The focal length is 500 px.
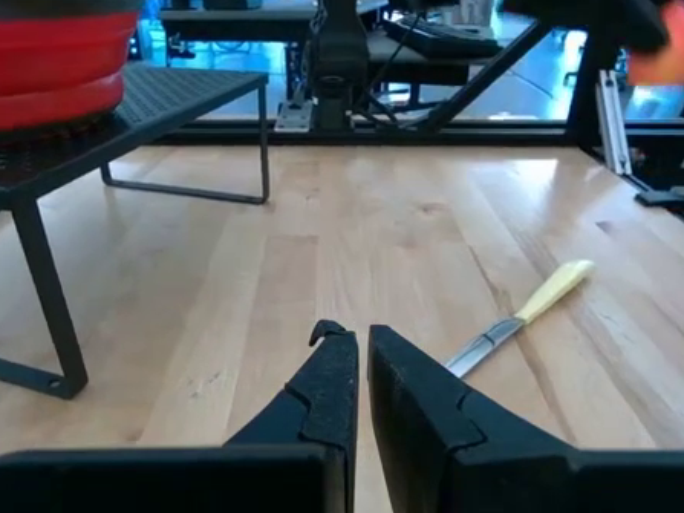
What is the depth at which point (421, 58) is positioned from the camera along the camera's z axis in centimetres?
109.3

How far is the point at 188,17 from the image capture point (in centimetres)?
120.2

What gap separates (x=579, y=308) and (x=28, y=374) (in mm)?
390

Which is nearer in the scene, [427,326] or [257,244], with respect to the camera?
[427,326]

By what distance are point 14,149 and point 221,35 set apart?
107.0 cm

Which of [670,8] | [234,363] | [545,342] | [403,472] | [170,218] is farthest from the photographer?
[170,218]

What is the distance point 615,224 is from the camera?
20.41 inches

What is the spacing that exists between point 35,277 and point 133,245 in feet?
0.702

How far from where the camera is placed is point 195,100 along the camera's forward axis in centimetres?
38.0

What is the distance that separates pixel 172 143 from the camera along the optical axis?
28.64 inches

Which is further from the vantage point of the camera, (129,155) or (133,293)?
(129,155)

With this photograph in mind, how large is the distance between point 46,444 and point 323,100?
0.588 m

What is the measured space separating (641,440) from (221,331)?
265 mm

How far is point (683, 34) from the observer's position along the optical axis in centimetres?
22.9

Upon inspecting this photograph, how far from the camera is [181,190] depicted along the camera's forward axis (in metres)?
0.571

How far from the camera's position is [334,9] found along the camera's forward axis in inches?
25.20

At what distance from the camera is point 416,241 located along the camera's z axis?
1.561 feet

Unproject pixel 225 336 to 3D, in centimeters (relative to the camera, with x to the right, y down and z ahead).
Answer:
(-8.2, 5.6, 34.5)

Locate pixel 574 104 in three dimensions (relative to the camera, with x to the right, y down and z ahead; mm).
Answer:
(334, -218, 732)

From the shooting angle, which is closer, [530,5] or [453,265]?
[530,5]

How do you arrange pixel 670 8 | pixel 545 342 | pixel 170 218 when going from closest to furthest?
pixel 670 8 → pixel 545 342 → pixel 170 218

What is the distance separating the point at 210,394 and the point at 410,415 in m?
0.247

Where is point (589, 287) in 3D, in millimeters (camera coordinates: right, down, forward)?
(200, 25, 412)
